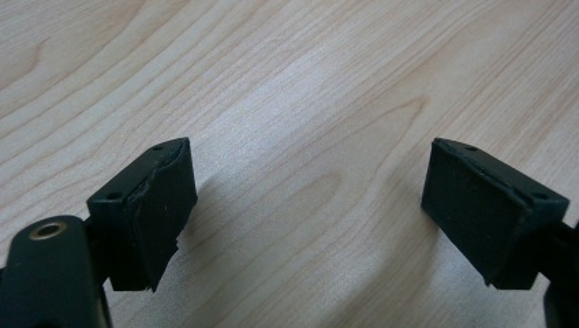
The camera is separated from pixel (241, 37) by 13.2cm.
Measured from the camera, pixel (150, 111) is 11.6cm away.
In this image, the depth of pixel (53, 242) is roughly 5.7cm.
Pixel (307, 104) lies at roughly 11.8cm from the camera.
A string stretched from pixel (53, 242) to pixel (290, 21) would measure 12.3cm.
